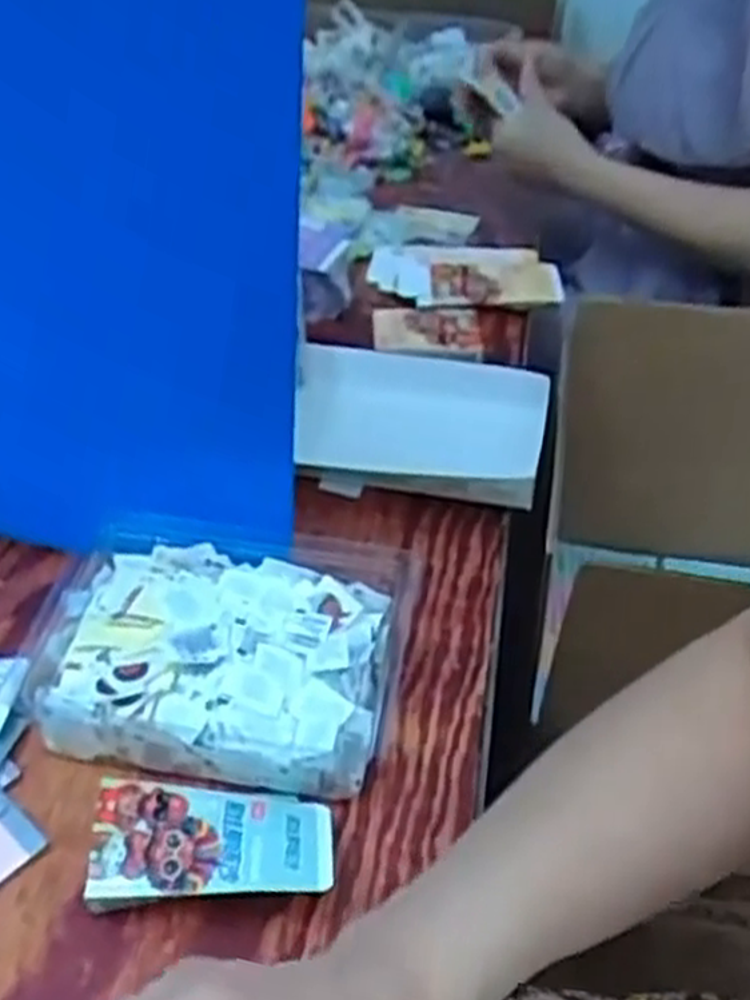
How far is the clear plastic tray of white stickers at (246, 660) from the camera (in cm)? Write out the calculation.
Opposite edges: (33, 629), (397, 688)
Actual span ≈ 22.0 cm
Span in the image = sqrt((397 - 33)^2 + (688 - 629)^2) = 369 px
Focal length ≈ 1050 px
Distance from the camera = focal length * actual span / span in the image = 1050 * 22.0 / 369 = 62.6 cm
